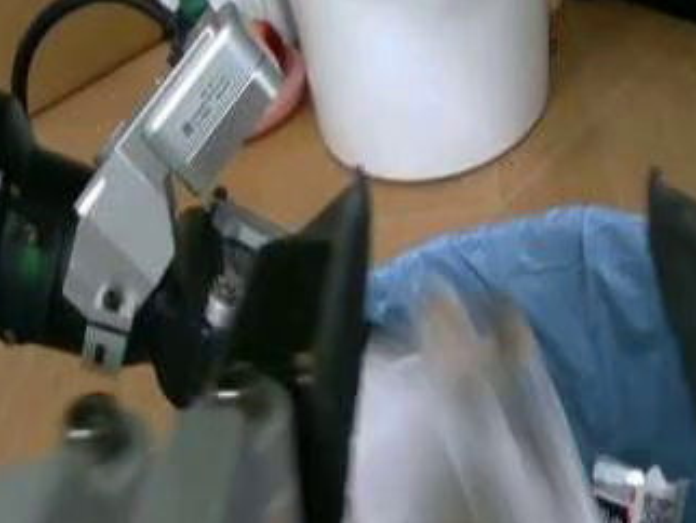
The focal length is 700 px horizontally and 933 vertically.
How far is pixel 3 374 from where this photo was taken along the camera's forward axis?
87.5 centimetres

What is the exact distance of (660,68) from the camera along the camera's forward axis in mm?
973

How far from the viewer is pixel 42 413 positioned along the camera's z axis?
81.4 cm

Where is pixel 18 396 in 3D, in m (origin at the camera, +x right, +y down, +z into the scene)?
(-0.368, 0.113, 0.846)

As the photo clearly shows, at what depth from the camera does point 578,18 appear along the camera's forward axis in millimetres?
1111

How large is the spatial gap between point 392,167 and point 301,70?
0.928 ft

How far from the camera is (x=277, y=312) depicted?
105 millimetres

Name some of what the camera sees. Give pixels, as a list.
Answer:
- bag [617,353]

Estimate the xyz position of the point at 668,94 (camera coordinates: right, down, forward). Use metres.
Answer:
(0.458, -0.179, 0.934)

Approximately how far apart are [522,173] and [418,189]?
0.138 m

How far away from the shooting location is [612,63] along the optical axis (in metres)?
1.010

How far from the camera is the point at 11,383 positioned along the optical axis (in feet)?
2.830

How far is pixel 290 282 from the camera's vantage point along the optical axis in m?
0.110
